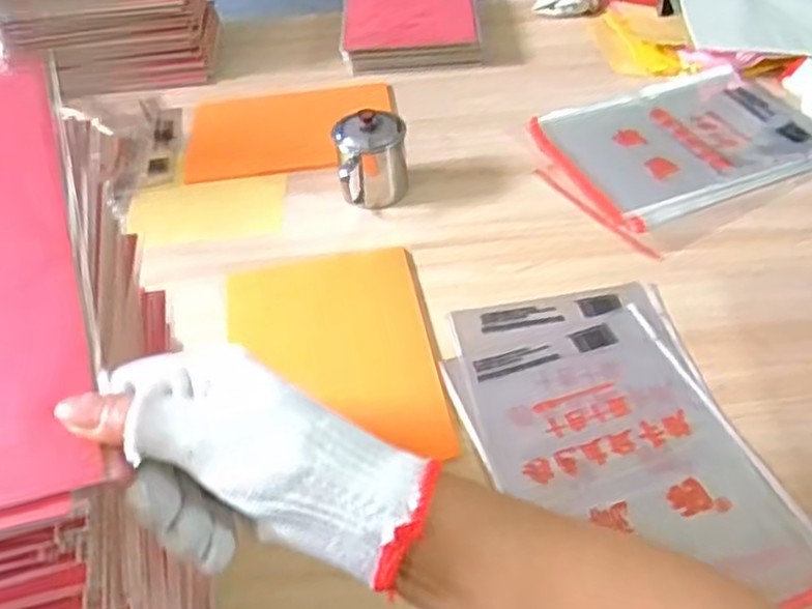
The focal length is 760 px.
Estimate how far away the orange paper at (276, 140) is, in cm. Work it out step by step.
Endpoints: (187, 137), (395, 111)
True span ≈ 30.2 cm
Span in pixels = √((395 − 187)² + (137 − 111)²) = 210 px
Distance = focal length × true span / span in pixels = 760 × 30.2 / 210 = 109.3 cm
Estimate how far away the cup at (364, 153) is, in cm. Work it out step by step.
Endpoints: (370, 109), (370, 209)
True span ≈ 12.5 cm
Span in pixels = 209 − 109 = 100 px
Distance = focal length × true span / span in pixels = 760 × 12.5 / 100 = 95.0 cm
